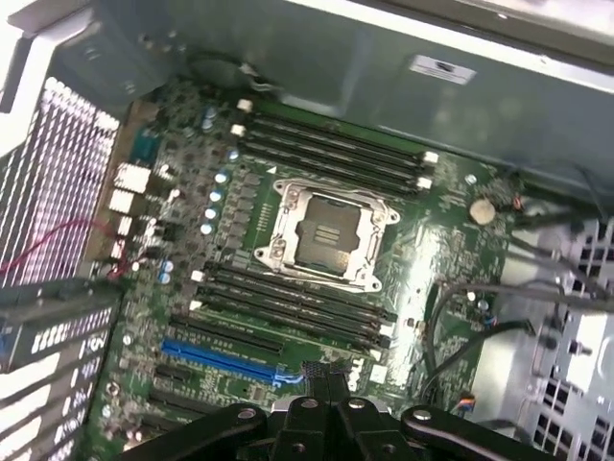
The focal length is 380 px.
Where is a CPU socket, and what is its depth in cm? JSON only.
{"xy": [329, 230], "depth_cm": 30.0}
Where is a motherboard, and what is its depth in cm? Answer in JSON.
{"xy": [293, 237], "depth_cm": 29.4}
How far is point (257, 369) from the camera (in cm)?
28.8
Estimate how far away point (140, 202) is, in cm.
28.8
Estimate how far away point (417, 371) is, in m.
0.30
